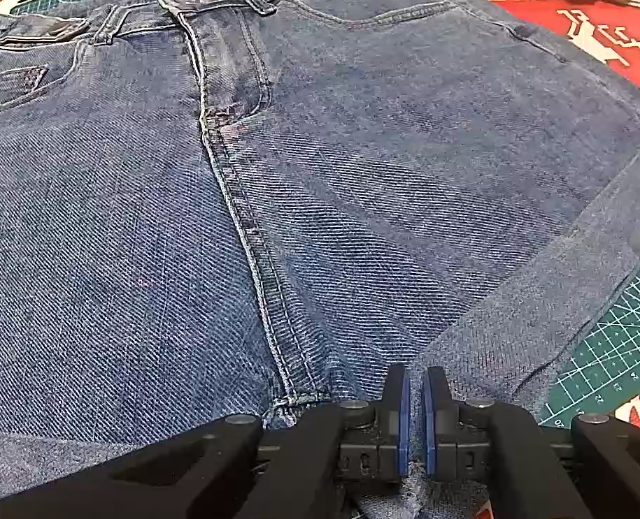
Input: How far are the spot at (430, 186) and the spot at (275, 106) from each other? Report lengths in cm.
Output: approximately 8.6 cm
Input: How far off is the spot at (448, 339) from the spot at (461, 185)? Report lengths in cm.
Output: approximately 7.6 cm
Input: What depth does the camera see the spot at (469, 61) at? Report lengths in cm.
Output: approximately 28.1 cm
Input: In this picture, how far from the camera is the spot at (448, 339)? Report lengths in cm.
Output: approximately 17.5 cm
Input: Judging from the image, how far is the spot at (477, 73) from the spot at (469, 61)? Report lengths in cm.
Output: approximately 1.3 cm
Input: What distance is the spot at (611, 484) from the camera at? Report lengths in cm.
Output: approximately 6.6 cm
